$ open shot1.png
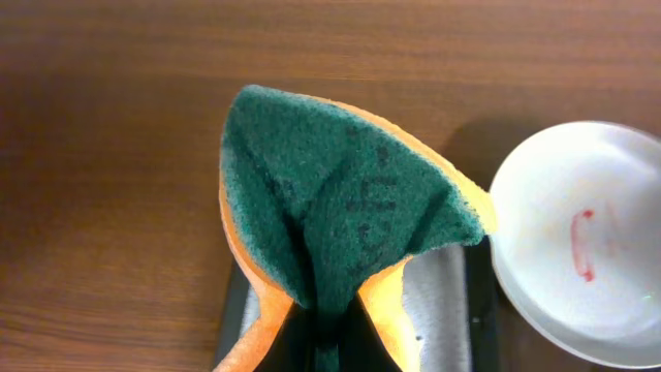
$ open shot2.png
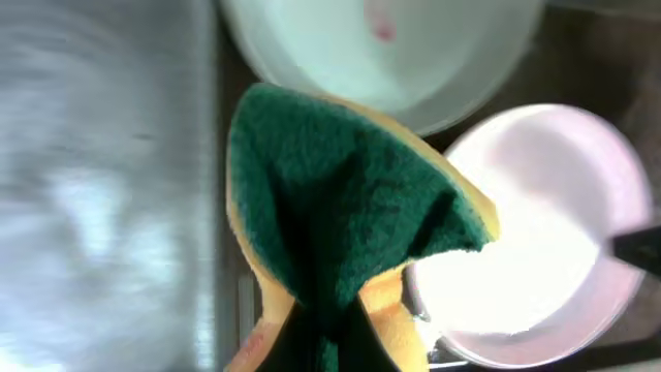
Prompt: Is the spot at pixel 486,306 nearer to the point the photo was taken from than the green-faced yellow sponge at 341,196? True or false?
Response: False.

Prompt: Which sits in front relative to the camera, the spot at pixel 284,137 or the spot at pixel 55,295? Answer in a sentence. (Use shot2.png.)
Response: Comparing the spot at pixel 284,137 with the spot at pixel 55,295, the nearer to the camera is the spot at pixel 284,137.

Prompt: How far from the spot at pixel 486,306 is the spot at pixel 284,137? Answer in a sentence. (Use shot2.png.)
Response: As the crow flies, the spot at pixel 284,137 to the spot at pixel 486,306 is 23.7 centimeters.

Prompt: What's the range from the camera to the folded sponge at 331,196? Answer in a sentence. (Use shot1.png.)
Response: The z-distance from the camera to the folded sponge at 331,196 is 8.8 centimeters.

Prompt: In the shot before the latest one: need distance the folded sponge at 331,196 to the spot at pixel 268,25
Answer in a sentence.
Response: The distance from the folded sponge at 331,196 to the spot at pixel 268,25 is 36.9 centimeters.

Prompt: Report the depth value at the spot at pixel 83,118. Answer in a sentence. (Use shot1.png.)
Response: The distance between the lens and the spot at pixel 83,118 is 33.5 centimeters.

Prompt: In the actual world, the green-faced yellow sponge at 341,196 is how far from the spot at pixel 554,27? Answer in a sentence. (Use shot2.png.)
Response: As the crow flies, the green-faced yellow sponge at 341,196 to the spot at pixel 554,27 is 25.7 centimeters.

